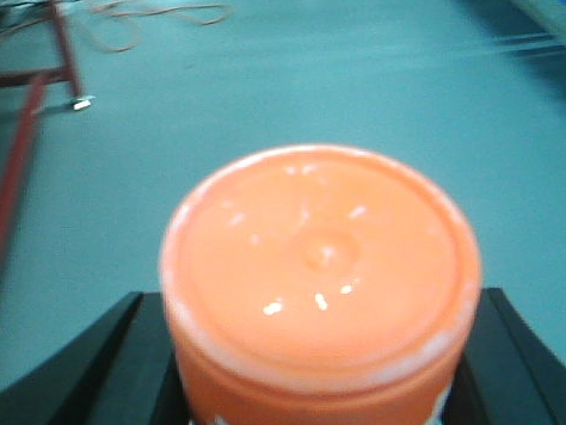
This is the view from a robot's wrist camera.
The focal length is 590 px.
**depth check: the surface at (478, 42) vs the surface at (148, 345), which is farther**
The surface at (478, 42)

**depth from camera for the surface at (157, 116)**
1.9 m

**Tell me by how much the surface at (360, 114) is farther from the camera than the surface at (136, 375).**
1.9 m

